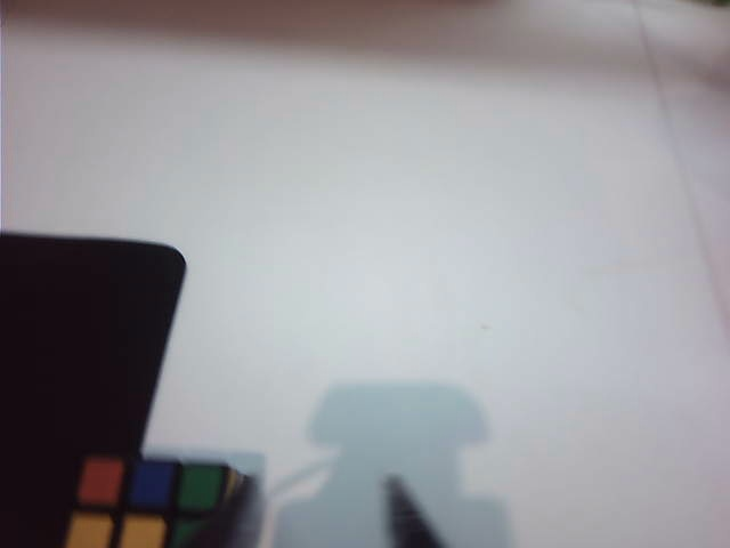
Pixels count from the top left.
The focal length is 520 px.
Which is farther out, point (24,41) or point (265,176)? Answer in a sentence.
Answer: Between point (24,41) and point (265,176), the one lying at greater depth is point (24,41).
More than 50cm between the camera and point (566,448)? Yes or no?
Answer: no
More than 20cm between the camera and point (406,151)? Yes or no?
Answer: yes
Report the depth value at point (137,151). Use cm. Answer in a sentence.
Answer: Point (137,151) appears at a camera distance of 34.5cm.
